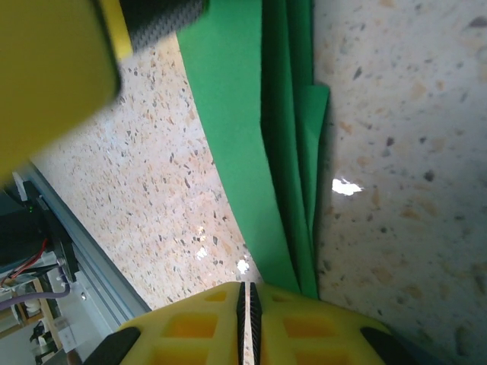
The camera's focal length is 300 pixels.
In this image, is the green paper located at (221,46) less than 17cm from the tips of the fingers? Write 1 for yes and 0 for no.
1

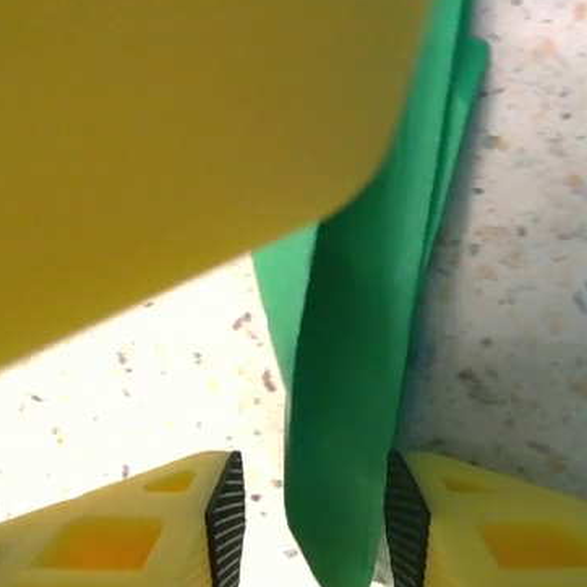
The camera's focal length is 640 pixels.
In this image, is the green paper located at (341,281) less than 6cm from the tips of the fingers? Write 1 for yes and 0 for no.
1

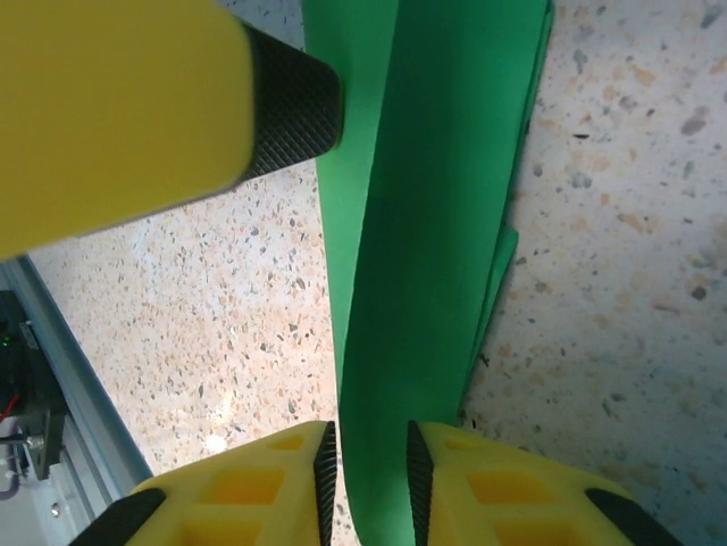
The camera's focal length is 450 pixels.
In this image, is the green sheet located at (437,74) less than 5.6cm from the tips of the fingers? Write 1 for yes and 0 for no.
0

